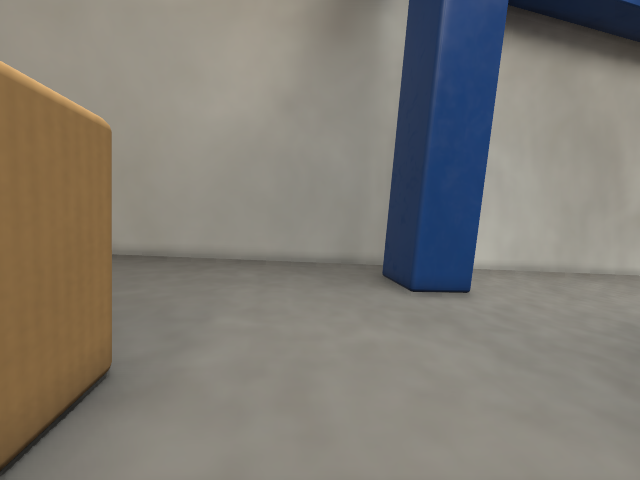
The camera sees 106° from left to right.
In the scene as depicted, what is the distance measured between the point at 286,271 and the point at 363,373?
448 mm

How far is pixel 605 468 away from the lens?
0.529ft

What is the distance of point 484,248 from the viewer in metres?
0.955

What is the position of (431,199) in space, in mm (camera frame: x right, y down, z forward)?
(246, -89, 531)

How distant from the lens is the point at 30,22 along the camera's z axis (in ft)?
2.082

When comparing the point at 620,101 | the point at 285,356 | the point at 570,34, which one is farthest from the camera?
the point at 620,101

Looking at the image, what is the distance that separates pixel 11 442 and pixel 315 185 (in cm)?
75.6

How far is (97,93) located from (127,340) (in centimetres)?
77.8

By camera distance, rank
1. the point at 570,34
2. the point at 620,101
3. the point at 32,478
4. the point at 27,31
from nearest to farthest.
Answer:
the point at 32,478 → the point at 27,31 → the point at 570,34 → the point at 620,101

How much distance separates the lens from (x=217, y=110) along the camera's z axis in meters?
0.735

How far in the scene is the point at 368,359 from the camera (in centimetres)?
26.9

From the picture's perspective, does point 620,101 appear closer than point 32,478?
No

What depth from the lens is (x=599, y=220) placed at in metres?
1.047

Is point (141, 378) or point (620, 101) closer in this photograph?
point (141, 378)

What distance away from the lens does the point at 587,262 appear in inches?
41.65

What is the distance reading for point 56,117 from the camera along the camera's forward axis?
0.486 feet

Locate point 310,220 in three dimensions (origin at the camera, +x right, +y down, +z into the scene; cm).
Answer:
(-3.2, -6.6, 82.0)

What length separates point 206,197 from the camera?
754 mm

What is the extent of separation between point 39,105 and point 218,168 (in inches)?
25.62

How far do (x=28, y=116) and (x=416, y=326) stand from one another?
434 millimetres

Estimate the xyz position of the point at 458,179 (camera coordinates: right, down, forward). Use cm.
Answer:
(30.9, -13.5, 53.8)

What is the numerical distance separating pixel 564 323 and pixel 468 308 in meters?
0.150

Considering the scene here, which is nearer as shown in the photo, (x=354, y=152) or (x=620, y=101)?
(x=354, y=152)
